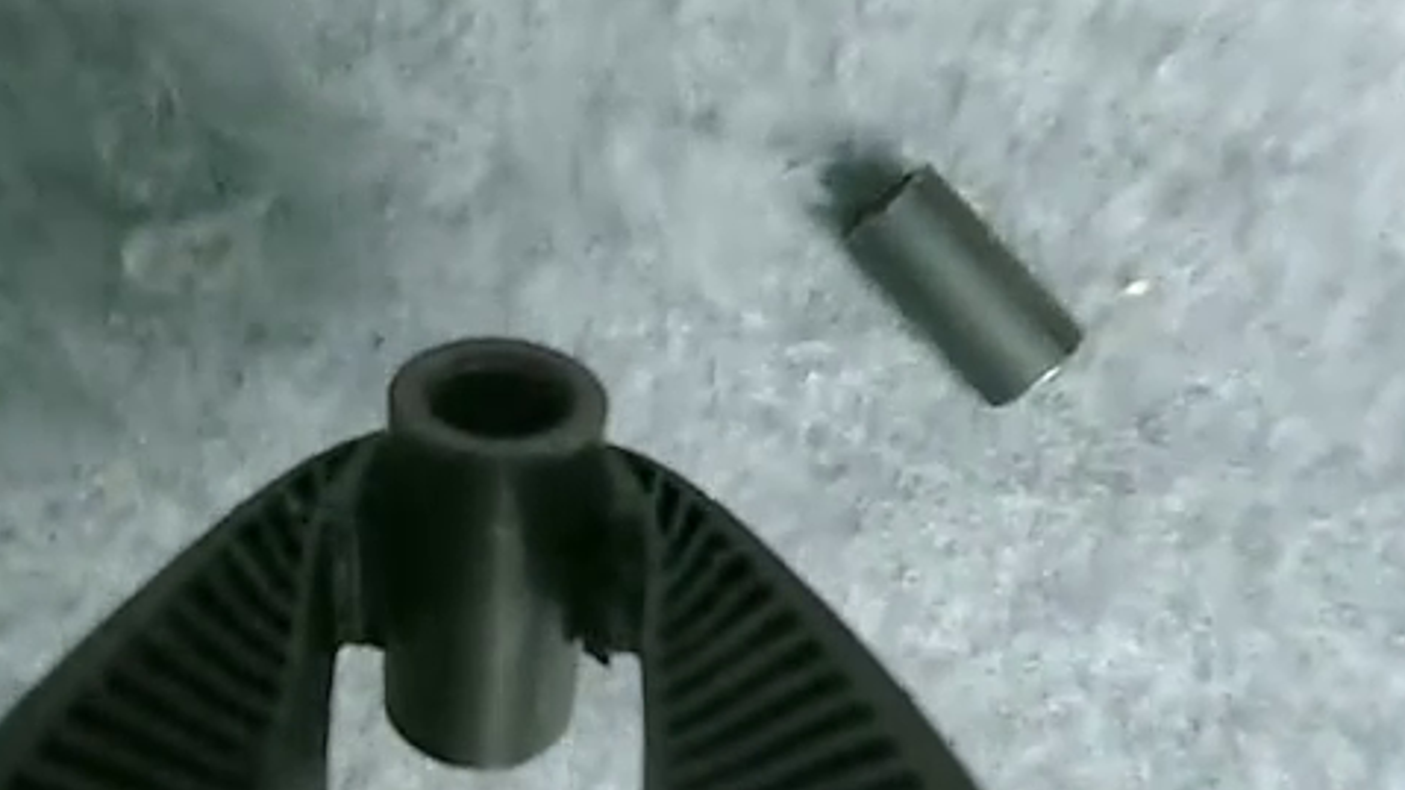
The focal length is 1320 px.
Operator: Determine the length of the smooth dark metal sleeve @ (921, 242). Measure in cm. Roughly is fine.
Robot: 3 centimetres
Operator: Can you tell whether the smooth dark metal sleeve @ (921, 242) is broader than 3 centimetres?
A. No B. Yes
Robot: A
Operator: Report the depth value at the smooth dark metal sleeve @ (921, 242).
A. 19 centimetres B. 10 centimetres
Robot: A
